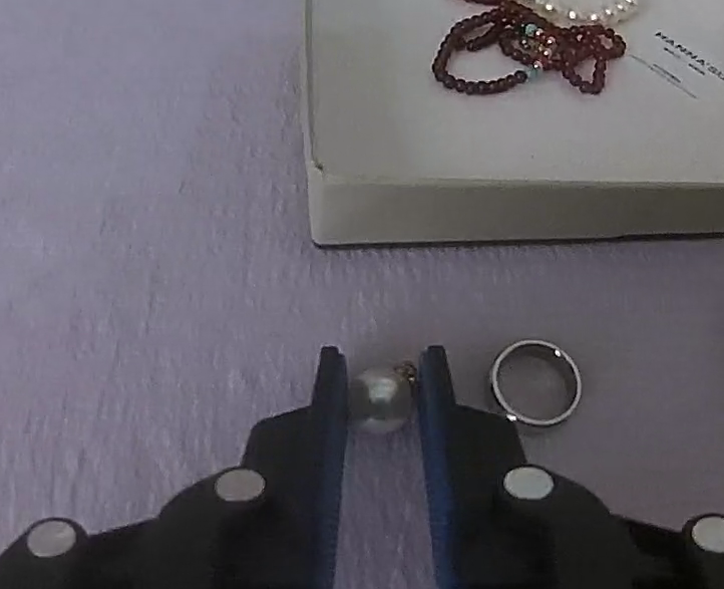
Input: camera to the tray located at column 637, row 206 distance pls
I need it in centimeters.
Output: about 14.3cm
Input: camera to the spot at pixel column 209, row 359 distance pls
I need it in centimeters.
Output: about 13.5cm
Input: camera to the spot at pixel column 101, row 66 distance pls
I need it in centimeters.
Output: about 18.6cm
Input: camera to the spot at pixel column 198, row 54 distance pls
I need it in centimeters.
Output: about 19.1cm
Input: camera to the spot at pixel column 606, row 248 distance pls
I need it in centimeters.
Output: about 15.8cm
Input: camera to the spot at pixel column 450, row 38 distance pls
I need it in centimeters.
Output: about 19.4cm
